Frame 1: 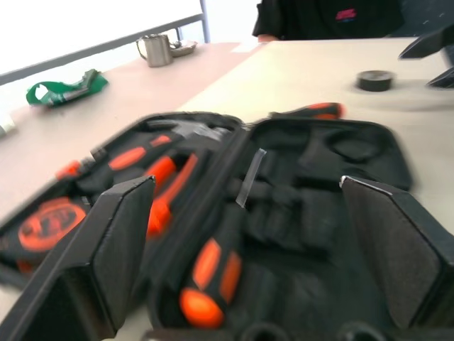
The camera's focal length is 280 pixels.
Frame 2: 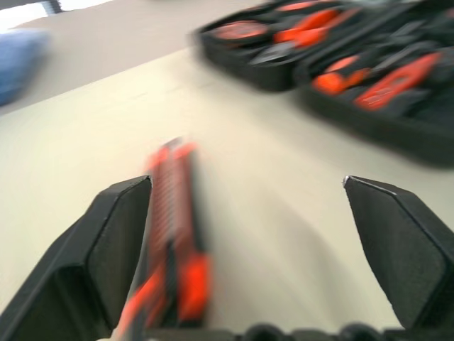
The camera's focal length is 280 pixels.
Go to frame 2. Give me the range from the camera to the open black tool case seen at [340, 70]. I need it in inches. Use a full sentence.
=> The estimated depth of the open black tool case seen at [340, 70] from the camera is 8.6 inches.
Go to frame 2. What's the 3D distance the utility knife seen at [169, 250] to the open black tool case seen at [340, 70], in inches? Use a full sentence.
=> The utility knife seen at [169, 250] and the open black tool case seen at [340, 70] are 7.3 inches apart.
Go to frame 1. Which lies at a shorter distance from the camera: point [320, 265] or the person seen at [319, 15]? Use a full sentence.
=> The nearer to the camera, of point [320, 265] and the person seen at [319, 15], is point [320, 265].
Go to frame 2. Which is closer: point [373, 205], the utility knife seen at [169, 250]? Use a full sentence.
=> Comparing how far point [373, 205] and the utility knife seen at [169, 250] are from the camera, the nearer is point [373, 205].
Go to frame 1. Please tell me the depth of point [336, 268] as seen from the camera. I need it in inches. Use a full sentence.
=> Point [336, 268] has a depth from the camera of 6.7 inches.
